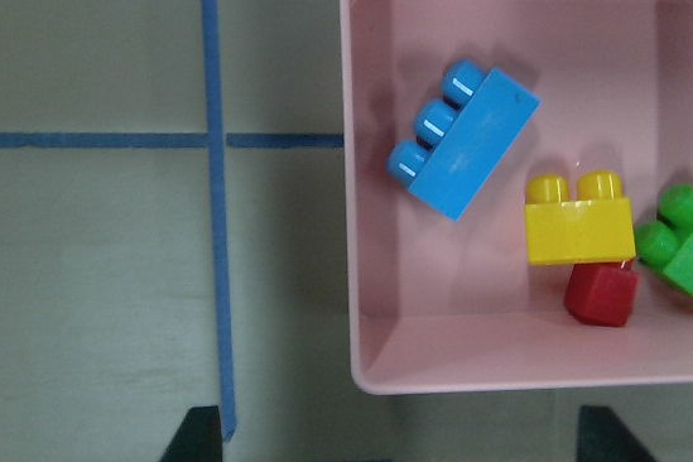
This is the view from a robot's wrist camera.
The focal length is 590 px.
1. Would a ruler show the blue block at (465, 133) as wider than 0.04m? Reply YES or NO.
YES.
